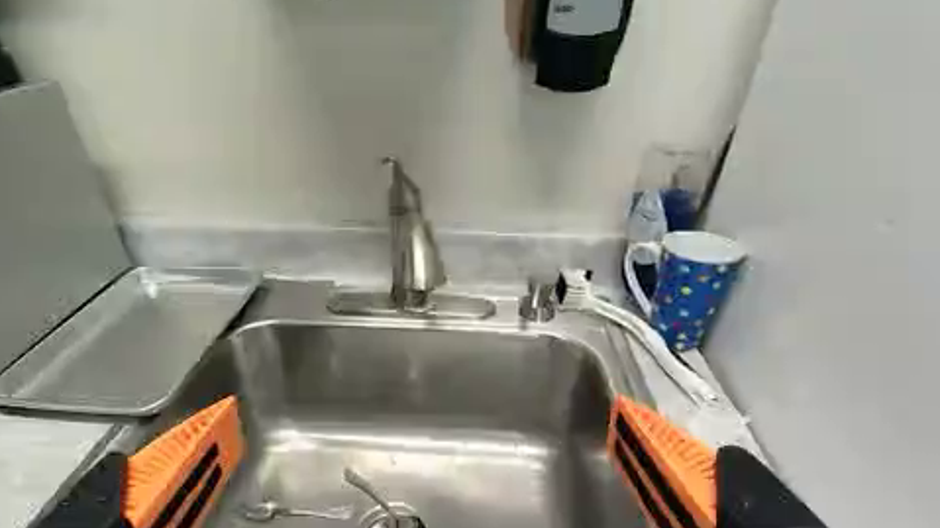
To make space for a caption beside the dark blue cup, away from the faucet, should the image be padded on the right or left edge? right
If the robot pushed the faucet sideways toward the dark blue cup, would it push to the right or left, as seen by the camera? right
